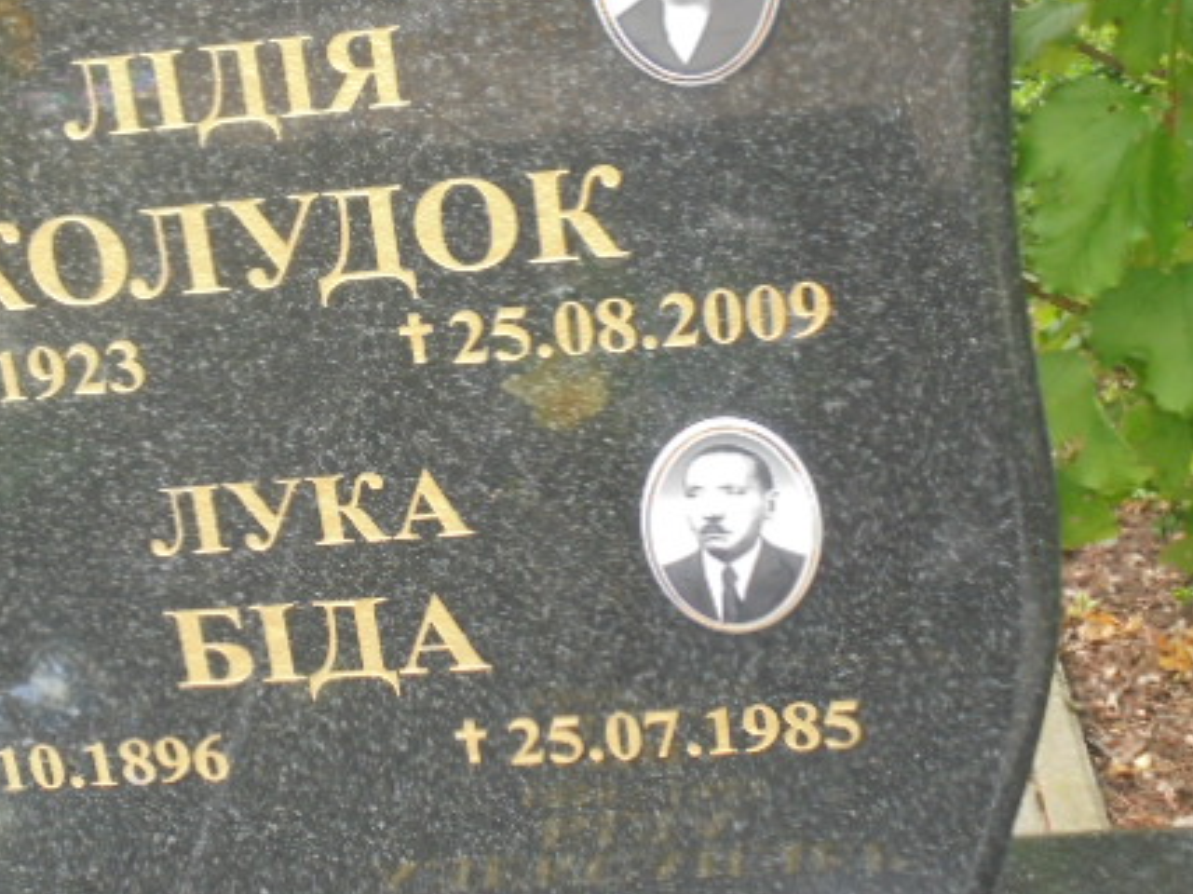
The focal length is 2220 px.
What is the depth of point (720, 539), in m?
1.09
